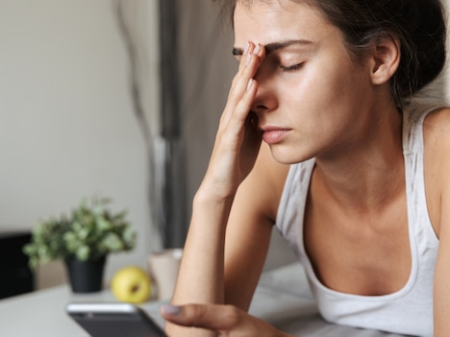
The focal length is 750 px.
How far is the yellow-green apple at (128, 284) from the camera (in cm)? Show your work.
Edge pixels: (110, 284), (151, 284)
Real size: about 10.4 cm
Size in the image = 151 - 110 = 41 px
Distance from the camera = focal length * real size / size in the image = 750 * 10.4 / 41 = 190.2 cm
